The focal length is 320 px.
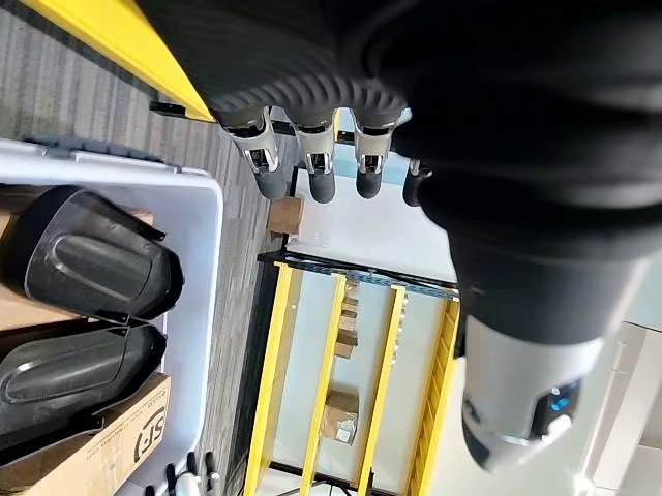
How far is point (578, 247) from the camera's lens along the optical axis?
4.9 cm

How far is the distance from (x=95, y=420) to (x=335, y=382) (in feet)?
4.498

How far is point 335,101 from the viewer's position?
8.5cm

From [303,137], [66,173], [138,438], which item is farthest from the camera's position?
[138,438]

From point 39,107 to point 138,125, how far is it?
23.3 cm

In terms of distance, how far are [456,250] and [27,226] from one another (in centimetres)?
41.8

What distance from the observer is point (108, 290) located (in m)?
0.444

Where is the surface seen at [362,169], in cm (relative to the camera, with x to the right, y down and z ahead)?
(1.3, -5.3, 17.6)

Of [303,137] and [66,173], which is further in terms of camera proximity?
[66,173]

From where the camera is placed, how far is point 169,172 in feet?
1.322

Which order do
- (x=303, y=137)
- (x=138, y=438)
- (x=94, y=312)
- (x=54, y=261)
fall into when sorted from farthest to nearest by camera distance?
(x=138, y=438), (x=94, y=312), (x=54, y=261), (x=303, y=137)

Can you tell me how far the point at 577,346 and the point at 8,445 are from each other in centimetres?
53.5

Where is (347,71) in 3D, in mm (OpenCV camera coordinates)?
(2, -40, 67)

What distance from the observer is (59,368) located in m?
0.402

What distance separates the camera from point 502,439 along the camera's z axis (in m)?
0.070

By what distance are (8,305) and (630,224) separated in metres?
0.499

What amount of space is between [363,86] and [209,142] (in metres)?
1.157

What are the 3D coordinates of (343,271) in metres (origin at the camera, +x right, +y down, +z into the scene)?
(0.025, 0.022, 1.596)

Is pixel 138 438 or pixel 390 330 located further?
pixel 390 330

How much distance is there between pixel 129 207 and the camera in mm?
437

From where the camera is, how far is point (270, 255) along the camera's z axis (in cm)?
159.0

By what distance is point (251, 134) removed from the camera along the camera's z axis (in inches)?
5.15

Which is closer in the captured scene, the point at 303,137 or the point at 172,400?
the point at 303,137
